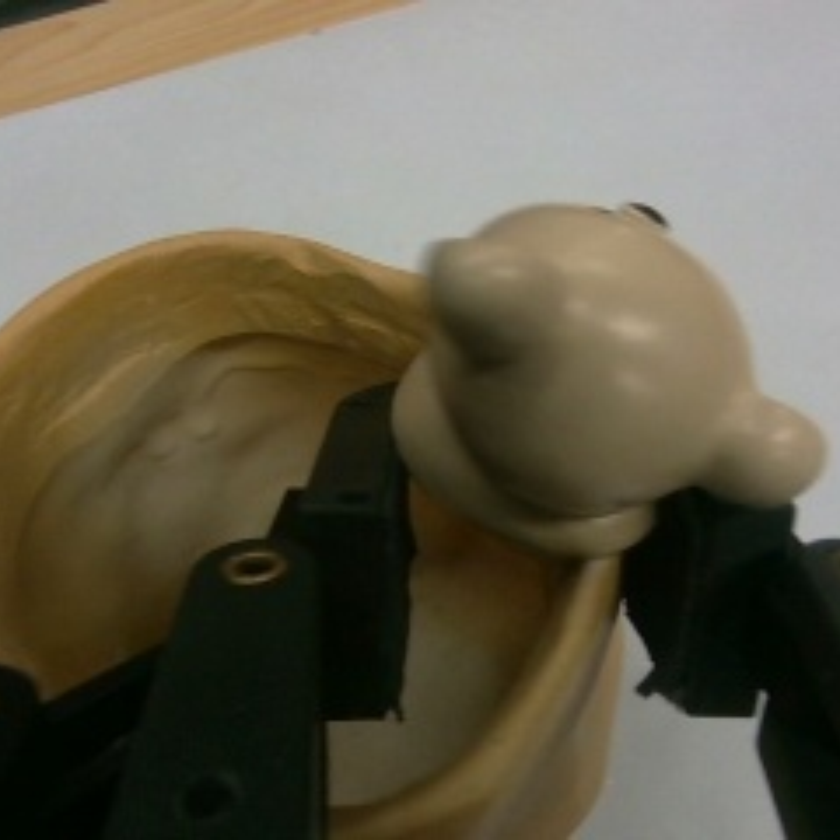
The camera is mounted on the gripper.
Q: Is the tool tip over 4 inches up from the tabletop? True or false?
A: false
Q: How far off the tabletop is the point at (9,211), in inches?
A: The point at (9,211) is 0.0 inches above the tabletop.
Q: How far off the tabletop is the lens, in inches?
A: The camera is 5.7 inches above the tabletop.
